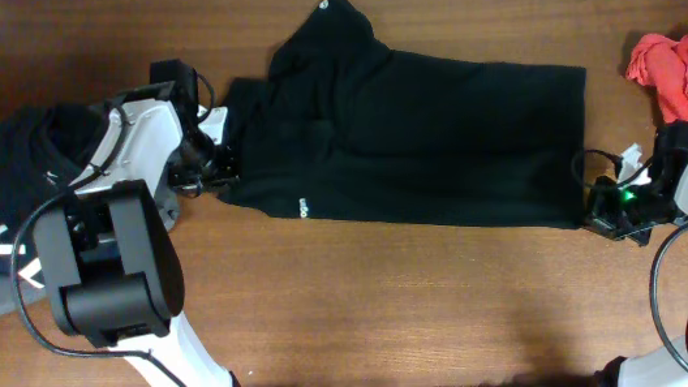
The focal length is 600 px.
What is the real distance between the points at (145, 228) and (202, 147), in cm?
29.6
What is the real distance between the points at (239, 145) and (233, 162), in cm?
2.7
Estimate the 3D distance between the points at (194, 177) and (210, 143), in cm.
5.6
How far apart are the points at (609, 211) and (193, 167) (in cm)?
56.9
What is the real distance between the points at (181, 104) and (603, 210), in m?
0.569
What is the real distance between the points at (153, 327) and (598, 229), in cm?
60.0
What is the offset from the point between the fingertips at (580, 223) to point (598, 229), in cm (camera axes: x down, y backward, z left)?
0.0, 8.0, -0.1
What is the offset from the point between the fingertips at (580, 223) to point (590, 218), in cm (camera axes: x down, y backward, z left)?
-1.9, 9.9, 1.6
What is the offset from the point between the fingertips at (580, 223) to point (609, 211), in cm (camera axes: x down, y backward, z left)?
-2.8, 9.9, -0.9
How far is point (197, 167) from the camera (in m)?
0.791
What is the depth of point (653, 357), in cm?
62.7
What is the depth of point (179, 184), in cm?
83.1
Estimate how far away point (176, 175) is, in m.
0.838
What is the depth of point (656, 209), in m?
0.758
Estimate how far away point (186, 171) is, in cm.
79.6
